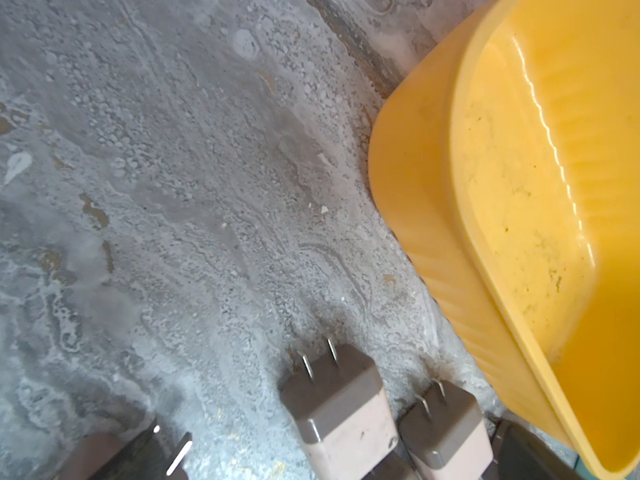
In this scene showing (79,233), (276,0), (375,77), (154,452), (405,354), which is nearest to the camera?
(154,452)

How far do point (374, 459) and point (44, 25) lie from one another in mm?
191

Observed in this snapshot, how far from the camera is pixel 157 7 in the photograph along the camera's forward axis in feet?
0.403

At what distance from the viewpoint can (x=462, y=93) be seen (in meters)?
0.103

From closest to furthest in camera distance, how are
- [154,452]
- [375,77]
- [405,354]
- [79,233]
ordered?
[154,452] < [79,233] < [375,77] < [405,354]

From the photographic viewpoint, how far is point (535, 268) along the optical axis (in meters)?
0.229

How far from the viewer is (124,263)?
0.403 feet

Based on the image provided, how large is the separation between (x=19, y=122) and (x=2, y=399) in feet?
0.266

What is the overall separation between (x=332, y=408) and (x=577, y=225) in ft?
0.748

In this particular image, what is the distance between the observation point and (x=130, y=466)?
0.263 ft

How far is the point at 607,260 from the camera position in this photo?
0.249 meters

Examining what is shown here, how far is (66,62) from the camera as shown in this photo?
112mm

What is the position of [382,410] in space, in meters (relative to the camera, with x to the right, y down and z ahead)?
(0.027, 0.069, 0.147)

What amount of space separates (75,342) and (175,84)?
0.090 metres

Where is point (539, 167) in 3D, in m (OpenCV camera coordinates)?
(0.146, -0.045, 0.224)

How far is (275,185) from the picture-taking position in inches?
5.76

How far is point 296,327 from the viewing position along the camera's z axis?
15.5 cm

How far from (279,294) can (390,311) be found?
0.064m

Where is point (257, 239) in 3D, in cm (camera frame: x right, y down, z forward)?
(-2.6, 0.0, 14.4)

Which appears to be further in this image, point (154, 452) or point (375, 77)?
point (375, 77)

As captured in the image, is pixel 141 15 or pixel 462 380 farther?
pixel 462 380

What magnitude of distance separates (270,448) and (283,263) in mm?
78
